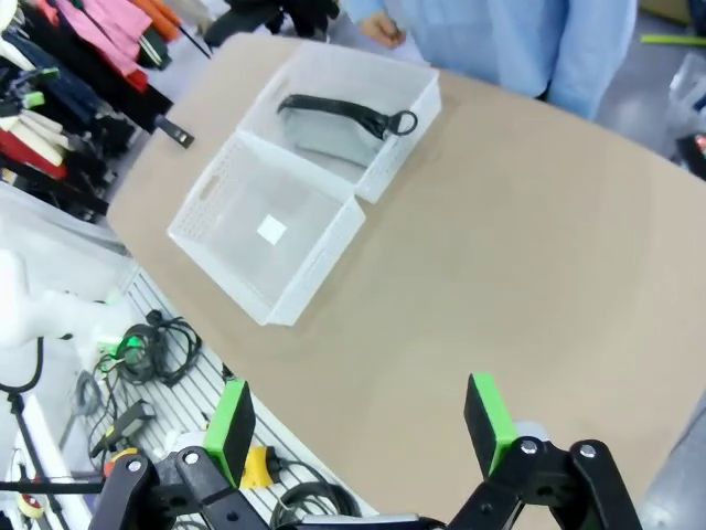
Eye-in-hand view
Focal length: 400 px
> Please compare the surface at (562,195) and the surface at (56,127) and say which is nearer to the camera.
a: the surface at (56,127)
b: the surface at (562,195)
b
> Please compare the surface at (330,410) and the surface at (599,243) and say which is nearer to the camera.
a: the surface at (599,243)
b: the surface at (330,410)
a
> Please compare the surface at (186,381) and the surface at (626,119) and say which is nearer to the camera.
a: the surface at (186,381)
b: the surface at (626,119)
a
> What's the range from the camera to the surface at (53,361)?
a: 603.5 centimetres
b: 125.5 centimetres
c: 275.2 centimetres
b
